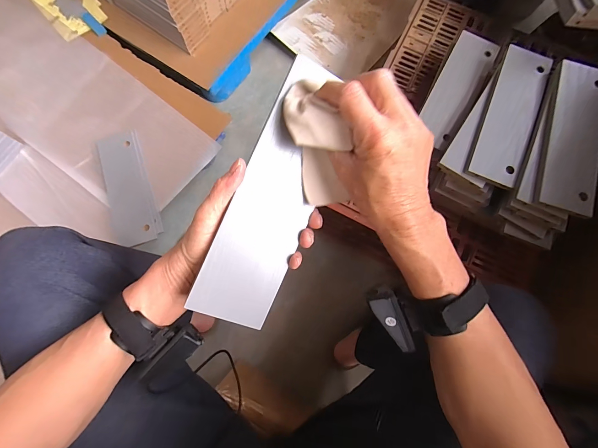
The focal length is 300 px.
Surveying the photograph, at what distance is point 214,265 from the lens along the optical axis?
0.975ft

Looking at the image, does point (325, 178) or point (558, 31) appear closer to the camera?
point (325, 178)

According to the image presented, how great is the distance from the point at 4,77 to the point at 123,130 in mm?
336

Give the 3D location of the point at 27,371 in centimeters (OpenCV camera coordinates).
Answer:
(-24.2, 13.2, 27.2)

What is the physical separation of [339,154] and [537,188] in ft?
1.264

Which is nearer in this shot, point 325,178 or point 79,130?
point 325,178

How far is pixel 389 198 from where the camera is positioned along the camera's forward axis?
258 mm

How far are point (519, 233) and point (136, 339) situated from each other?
22.97 inches

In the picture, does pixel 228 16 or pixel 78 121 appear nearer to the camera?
pixel 78 121

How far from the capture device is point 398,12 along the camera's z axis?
947 mm

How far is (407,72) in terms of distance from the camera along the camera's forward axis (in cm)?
66.7

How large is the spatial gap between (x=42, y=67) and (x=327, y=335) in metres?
0.965

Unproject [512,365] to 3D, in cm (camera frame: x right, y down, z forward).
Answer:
(18.5, 12.2, 26.4)

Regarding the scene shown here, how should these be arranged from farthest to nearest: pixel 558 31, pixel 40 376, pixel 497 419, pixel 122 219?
pixel 558 31 → pixel 122 219 → pixel 40 376 → pixel 497 419

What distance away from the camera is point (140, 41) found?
0.784 meters

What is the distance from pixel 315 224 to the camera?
1.050ft

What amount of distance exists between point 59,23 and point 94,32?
0.100 m

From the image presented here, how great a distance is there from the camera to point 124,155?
27.24 inches

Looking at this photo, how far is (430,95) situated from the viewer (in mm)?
570

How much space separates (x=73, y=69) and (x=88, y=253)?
638mm

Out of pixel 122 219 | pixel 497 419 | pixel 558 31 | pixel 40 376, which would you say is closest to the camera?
pixel 497 419

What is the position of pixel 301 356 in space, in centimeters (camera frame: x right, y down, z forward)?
(0.7, 32.3, 74.0)

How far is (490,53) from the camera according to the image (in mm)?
588
